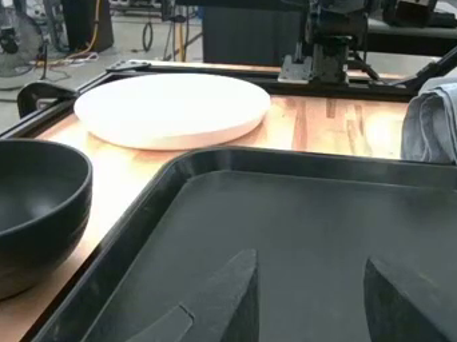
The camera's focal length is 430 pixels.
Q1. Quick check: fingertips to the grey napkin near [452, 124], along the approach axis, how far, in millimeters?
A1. 378

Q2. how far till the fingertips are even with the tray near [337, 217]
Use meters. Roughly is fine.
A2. 0.27

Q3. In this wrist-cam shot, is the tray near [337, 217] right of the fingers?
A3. yes

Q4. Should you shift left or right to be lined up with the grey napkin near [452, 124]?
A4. right

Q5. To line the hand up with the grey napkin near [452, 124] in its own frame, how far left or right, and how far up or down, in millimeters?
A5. 186 to the right, 36 down

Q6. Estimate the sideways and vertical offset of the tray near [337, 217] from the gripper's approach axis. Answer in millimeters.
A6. 47 to the right, 101 down

